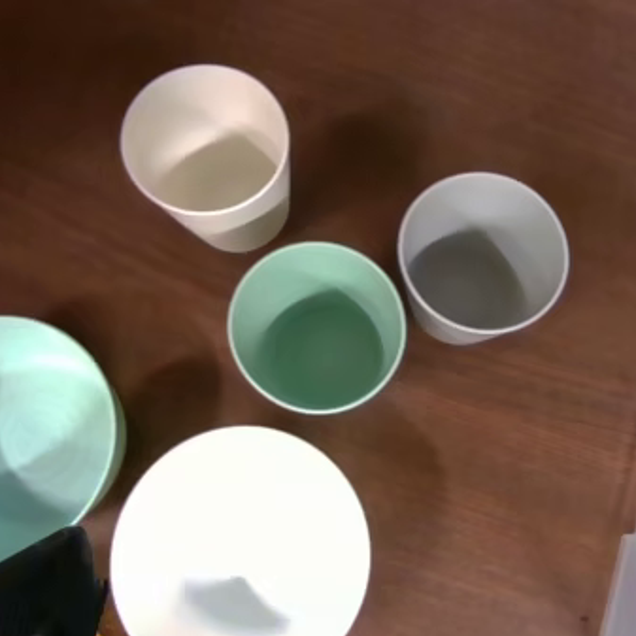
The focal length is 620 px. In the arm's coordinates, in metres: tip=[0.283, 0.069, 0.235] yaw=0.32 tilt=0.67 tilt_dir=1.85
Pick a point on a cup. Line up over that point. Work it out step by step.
Cup: pixel (204, 140)
Where the gripper would land: (379, 499)
Gap right in the image ≈ -0.099 m
Gap up in the image ≈ 0.191 m
Image right, in the arm's axes = (cos(yaw), sin(yaw)) = (cos(0.32), sin(0.32)) = (0.949, 0.315)
Image up, in the arm's axes = (-sin(yaw), cos(yaw)) = (-0.315, 0.949)
Move = gap right · image right + gap up · image up = -0.099 · (0.949, 0.315) + 0.191 · (-0.315, 0.949) = (-0.154, 0.150) m
New position = tip + move = (0.283, 0.069) + (-0.154, 0.150) = (0.129, 0.219) m
Length of the move = √((-0.154)² + 0.150²) = 0.215 m
Lined up before moving (within 0.02 m)? 0.215 ≥ 0.02, so no
